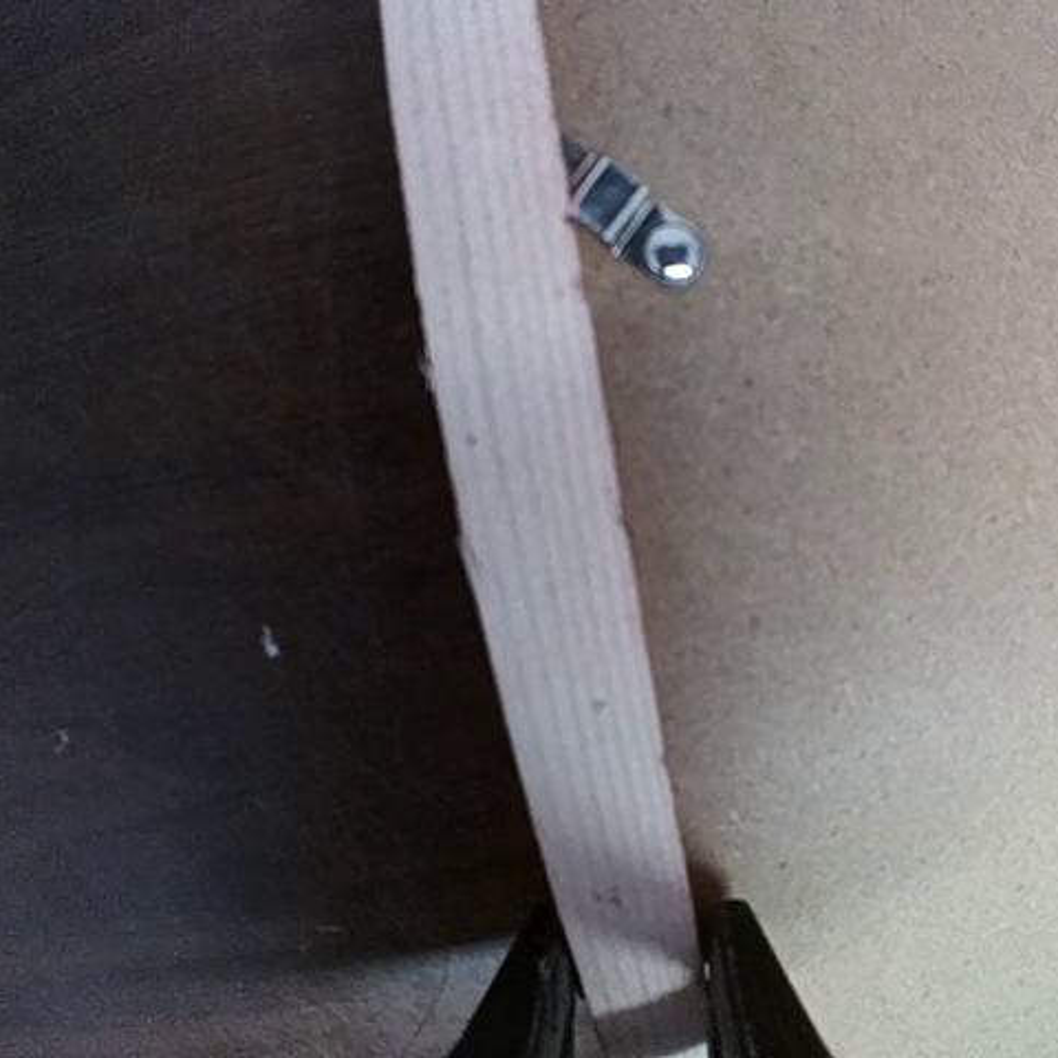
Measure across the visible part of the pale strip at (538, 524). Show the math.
Real size ≈ 1.6 cm
Edge pixels: (464, 537), (620, 510)
Apparent size = √((620 - 464)² + (537 - 510)²) = 158 px
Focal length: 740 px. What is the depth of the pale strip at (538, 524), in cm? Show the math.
Distance from the camera = focal length × real size / apparent size = 740 × 1.6 / 158 = 7.5 cm
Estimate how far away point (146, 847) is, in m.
0.09
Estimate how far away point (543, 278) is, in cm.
7.0
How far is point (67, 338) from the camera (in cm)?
7.4
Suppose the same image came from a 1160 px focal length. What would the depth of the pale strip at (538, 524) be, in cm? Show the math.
Distance from the camera = focal length × real size / apparent size = 1160 × 1.6 / 158 = 11.7 cm
